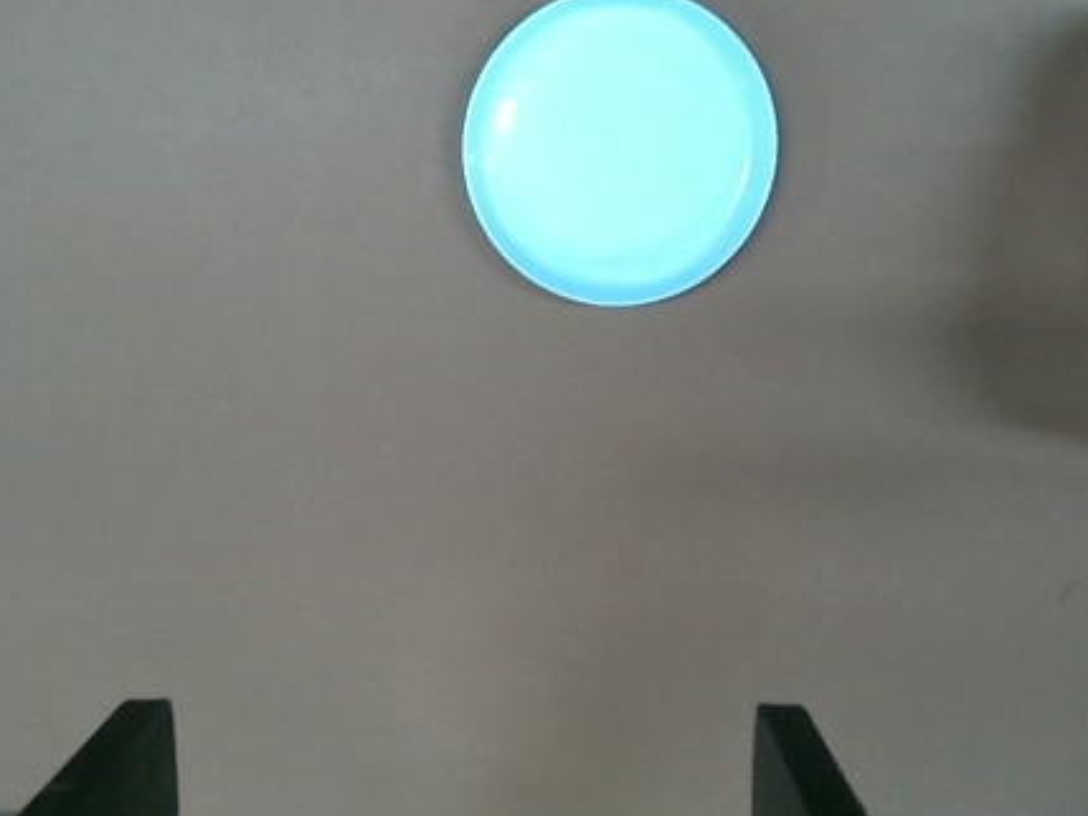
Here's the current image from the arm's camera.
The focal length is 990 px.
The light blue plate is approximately 7.3 inches in width.
